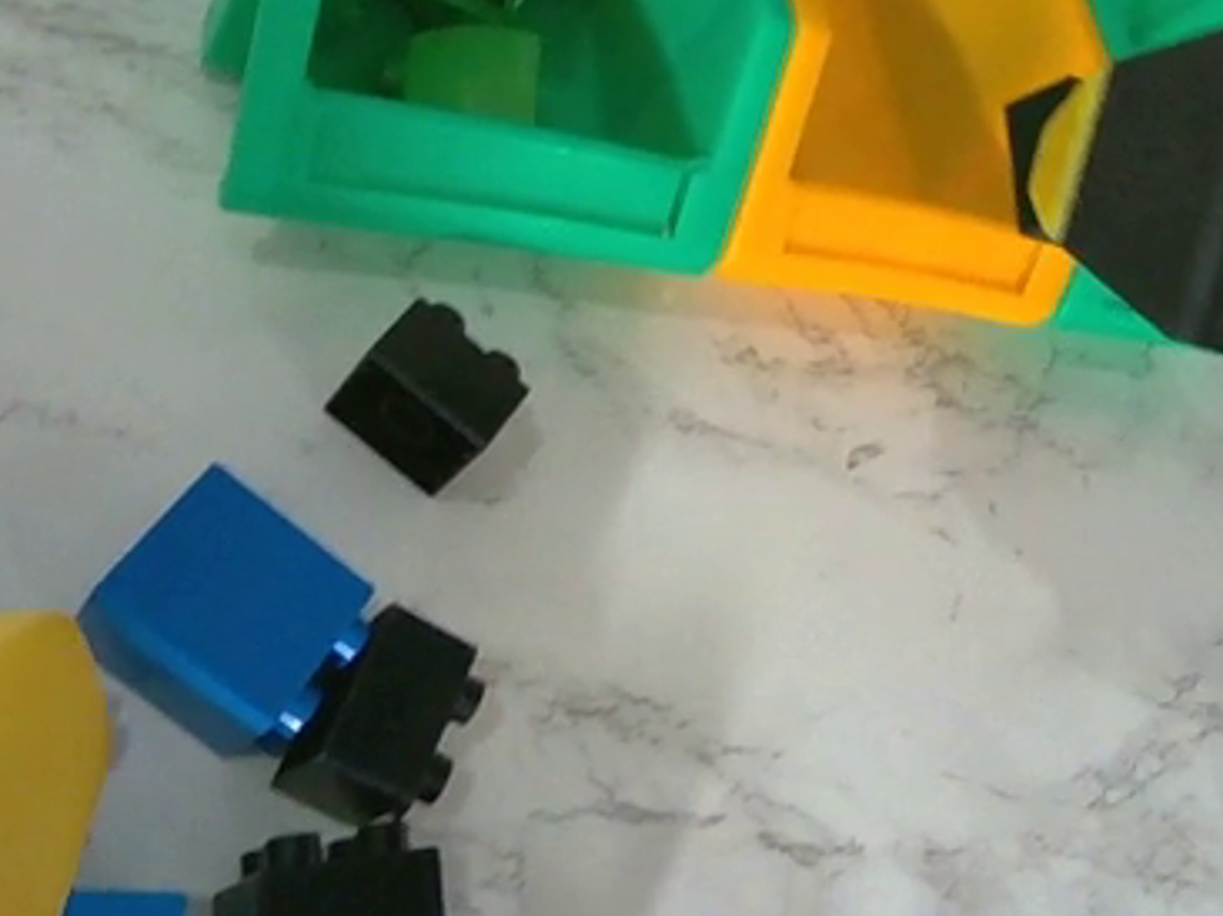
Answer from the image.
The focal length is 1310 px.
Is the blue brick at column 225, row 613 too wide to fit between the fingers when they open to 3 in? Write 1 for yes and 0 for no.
0

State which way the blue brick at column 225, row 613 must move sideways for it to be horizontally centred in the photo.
right

